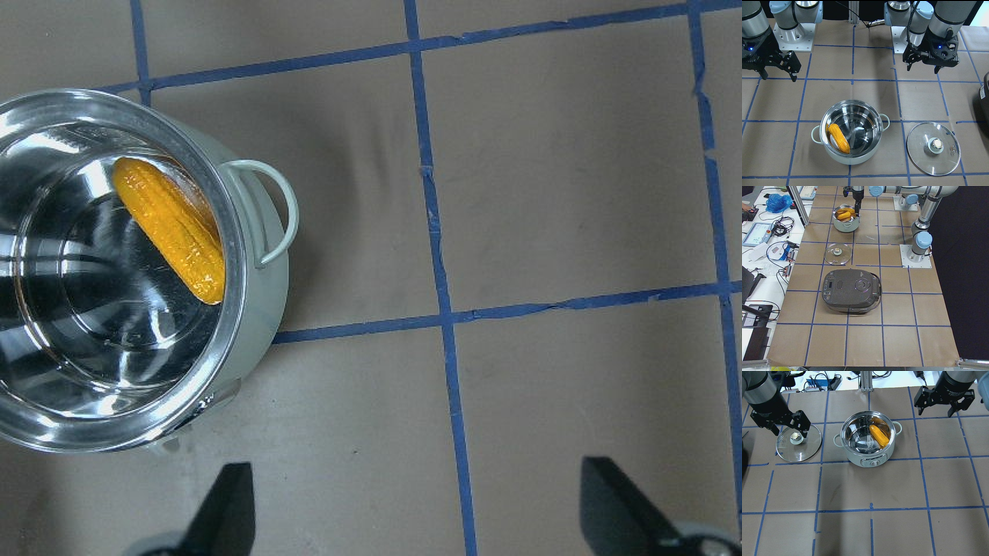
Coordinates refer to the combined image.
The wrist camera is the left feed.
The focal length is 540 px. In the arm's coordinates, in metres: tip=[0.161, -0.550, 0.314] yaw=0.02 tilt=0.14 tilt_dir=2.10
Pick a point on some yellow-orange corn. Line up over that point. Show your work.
Yellow-orange corn: pixel (172, 227)
Where the gripper would land: (413, 353)
Error right in the picture ≈ -0.180 m
Error up in the picture ≈ 0.106 m
Picture right, in the arm's axes = (cos(yaw), sin(yaw)) = (cos(0.02), sin(0.02)) = (1.000, 0.020)
Picture up, in the arm's axes = (-sin(yaw), cos(yaw)) = (-0.020, 1.000)
Move = error right × picture right + error up × picture up = -0.180 × (1.000, 0.020) + 0.106 × (-0.020, 1.000) = (-0.182, 0.102) m
New position = tip + move = (0.161, -0.550) + (-0.182, 0.102) = (-0.021, -0.448) m
Distance to move = √((-0.182)² + 0.102²) = 0.209 m
Lined up to begin with (within 0.02 m)? 0.209 ≥ 0.02, so no
